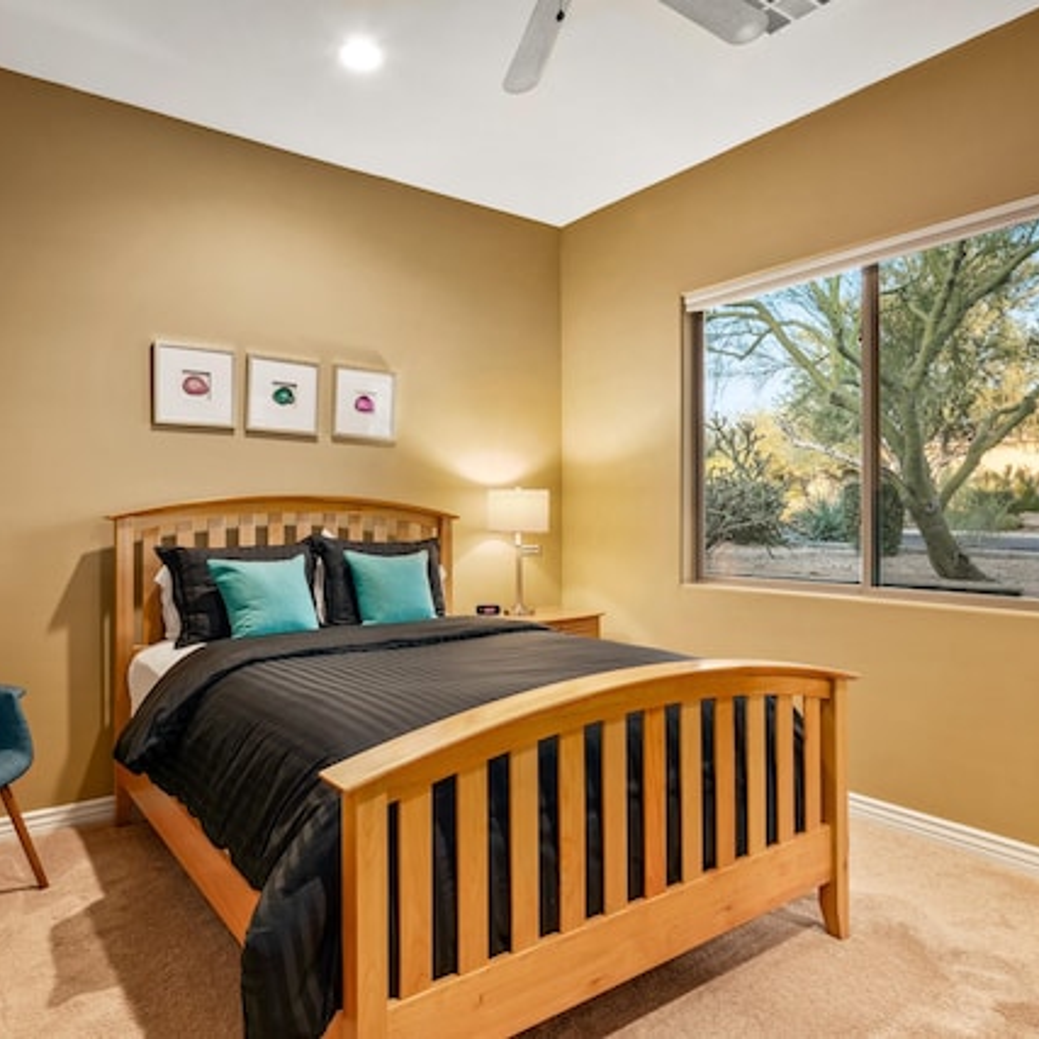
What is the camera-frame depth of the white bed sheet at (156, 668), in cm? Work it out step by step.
Edges: (131, 712), (201, 644)
Actual size across the line of sight ≈ 36.2 cm
Apparent size = √((201 − 131)² + (712 − 644)²) = 98 px
Focal length ≈ 790 px
Depth = focal length × actual size / apparent size = 790 × 36.2 / 98 = 291.8 cm
